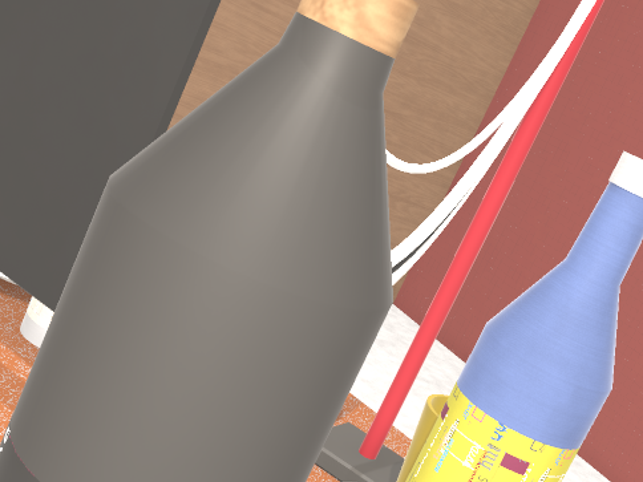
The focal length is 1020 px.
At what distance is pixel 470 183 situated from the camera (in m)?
0.669

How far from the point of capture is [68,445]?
0.272 meters

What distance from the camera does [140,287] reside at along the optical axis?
0.861ft

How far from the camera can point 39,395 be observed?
0.283m

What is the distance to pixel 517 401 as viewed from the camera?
51.7cm
